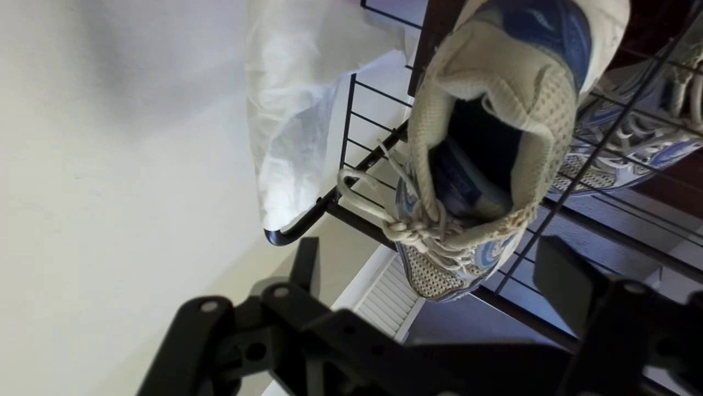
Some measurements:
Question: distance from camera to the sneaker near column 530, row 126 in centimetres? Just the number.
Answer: 17.1

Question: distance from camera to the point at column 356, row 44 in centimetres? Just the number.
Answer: 26.6

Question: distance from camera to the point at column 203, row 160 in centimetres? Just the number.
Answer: 71.6

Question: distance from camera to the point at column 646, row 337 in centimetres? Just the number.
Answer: 8.8

